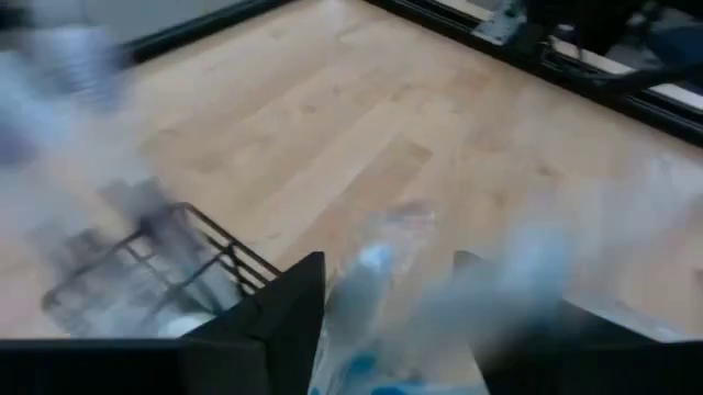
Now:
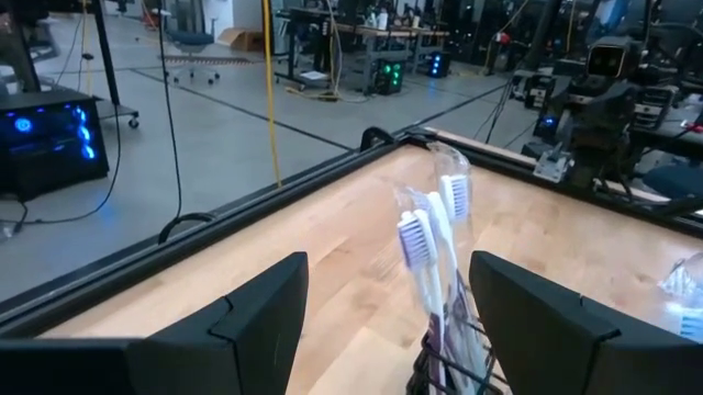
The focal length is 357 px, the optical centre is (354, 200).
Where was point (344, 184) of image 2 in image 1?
[217, 42]
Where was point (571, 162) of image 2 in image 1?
[523, 19]
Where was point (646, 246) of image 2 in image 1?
[573, 130]
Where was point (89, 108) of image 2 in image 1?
out of view
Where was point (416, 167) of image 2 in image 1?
[328, 19]
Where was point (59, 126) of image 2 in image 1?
out of view
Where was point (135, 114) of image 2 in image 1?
out of view
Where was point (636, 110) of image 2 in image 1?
out of view
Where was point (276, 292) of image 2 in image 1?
on the gripper
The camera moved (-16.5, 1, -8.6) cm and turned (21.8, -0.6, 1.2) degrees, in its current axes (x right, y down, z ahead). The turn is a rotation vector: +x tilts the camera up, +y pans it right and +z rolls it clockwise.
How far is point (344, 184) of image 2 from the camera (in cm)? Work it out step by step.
Same point in image 1: (217, 42)
Lens distortion: small
With the camera's turn undone = (217, 42) rotated by (-21.8, 0.6, -1.2) degrees = (231, 190)
Disparity in x = 231 - 344 = -113 px
Pixels from centre = 231 - 354 = -123 px
Depth = (focal length * move right - pixels from centre * move ahead) / disparity = (357 * (-16.5) - (-123) * (-8.6)) / (-113) = (-5890.5 - 1057.8) / (-113) = -6948.3 / (-113) = 61.5 cm
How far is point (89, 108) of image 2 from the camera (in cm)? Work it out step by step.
Same point in image 1: out of view, so can't triangulate
Depth ~ 207.9 cm
